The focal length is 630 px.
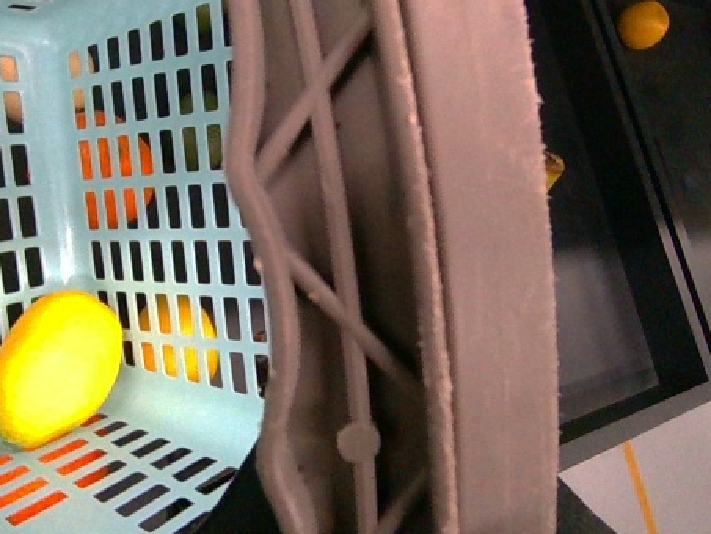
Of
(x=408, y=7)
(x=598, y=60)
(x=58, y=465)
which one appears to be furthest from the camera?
(x=598, y=60)

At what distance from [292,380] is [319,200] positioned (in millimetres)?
21

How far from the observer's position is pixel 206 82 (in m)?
0.266

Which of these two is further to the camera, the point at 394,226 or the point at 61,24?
the point at 61,24

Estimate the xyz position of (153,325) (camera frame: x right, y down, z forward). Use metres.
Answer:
(-0.103, 0.030, 0.313)

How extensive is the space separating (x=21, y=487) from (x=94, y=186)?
14.6 centimetres

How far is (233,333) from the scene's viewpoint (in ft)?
0.957

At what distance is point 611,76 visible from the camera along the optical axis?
943mm

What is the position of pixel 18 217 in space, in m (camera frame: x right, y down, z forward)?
(-0.165, -0.024, 0.295)

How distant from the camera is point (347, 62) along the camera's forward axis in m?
0.070

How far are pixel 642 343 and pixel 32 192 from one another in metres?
0.828

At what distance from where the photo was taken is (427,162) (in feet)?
0.218

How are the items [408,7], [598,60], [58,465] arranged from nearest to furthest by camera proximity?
[408,7]
[58,465]
[598,60]

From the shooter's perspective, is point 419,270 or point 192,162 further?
point 192,162

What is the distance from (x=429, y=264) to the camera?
67 millimetres

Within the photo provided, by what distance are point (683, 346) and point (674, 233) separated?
0.162 meters

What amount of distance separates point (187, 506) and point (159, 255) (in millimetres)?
142

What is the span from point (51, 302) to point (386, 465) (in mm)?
268

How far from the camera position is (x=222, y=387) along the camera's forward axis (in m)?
0.302

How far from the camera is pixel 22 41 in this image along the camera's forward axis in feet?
0.992

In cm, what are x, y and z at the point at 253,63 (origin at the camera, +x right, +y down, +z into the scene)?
(-1.2, -2.3, 7.0)

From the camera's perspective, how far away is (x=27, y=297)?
311mm

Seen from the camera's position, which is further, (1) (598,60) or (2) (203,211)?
(1) (598,60)
